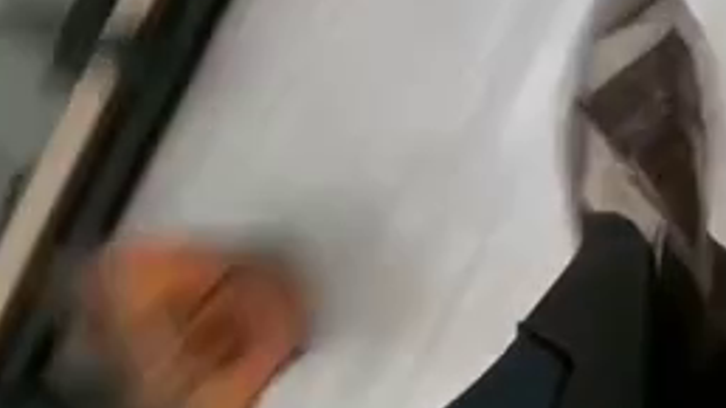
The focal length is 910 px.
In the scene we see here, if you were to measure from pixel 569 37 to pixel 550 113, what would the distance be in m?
0.030

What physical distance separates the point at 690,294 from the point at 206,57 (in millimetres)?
337

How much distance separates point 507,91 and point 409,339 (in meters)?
0.107

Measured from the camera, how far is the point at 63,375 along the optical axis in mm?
430

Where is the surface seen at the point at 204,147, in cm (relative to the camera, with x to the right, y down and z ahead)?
(-6.4, -2.5, 40.2)

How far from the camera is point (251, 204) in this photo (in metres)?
0.396

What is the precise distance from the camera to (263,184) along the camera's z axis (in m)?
0.393

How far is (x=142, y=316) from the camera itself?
318 mm

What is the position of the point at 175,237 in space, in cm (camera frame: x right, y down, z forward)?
(-7.6, 1.3, 41.0)

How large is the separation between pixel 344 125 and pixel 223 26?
0.219ft

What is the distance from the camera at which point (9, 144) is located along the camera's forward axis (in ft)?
5.048

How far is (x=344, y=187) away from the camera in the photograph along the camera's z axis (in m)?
0.380

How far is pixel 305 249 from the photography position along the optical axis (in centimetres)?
38.9

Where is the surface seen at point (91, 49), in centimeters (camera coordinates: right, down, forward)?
(-10.5, -6.3, 38.5)

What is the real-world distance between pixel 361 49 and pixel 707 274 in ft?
0.974

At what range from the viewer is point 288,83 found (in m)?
0.384

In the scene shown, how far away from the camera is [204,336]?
0.331 m

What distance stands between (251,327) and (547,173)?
0.403 ft
